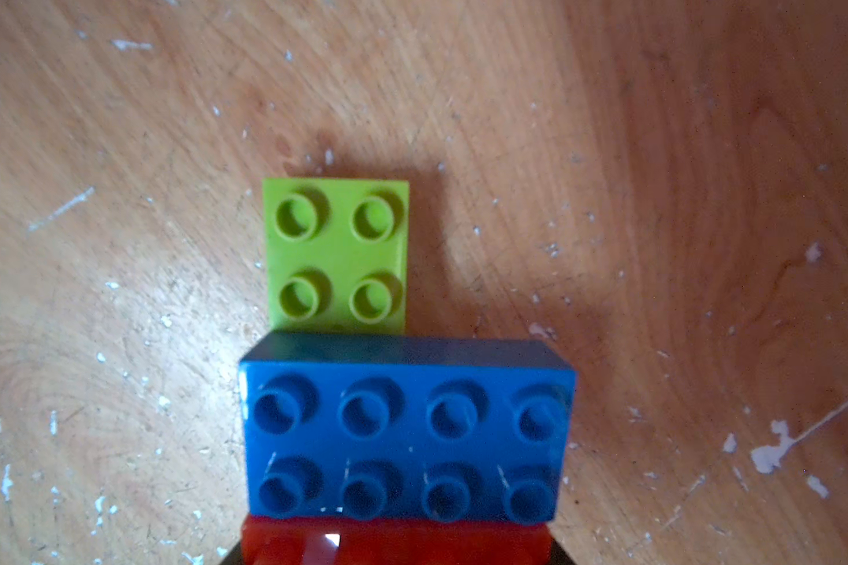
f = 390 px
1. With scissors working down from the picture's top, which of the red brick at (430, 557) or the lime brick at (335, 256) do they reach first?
the lime brick
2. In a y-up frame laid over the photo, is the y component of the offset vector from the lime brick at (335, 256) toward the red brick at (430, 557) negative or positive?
negative
